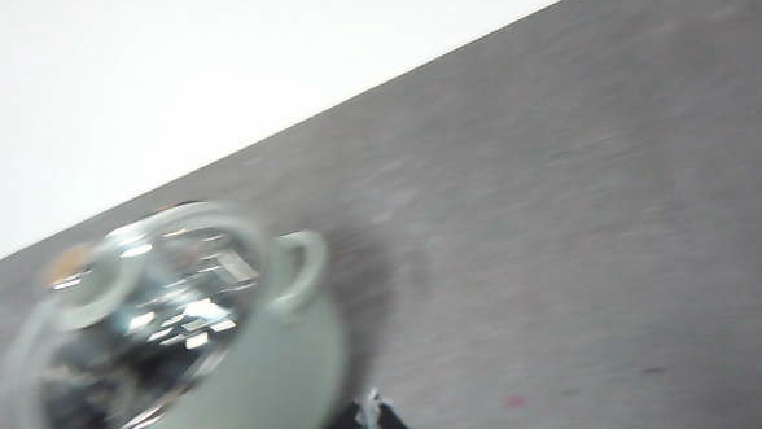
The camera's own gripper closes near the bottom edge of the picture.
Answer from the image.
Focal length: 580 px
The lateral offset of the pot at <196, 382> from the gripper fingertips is 10.8 cm left.
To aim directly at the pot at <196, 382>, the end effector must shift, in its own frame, down.
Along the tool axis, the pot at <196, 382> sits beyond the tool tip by 20.1 cm.
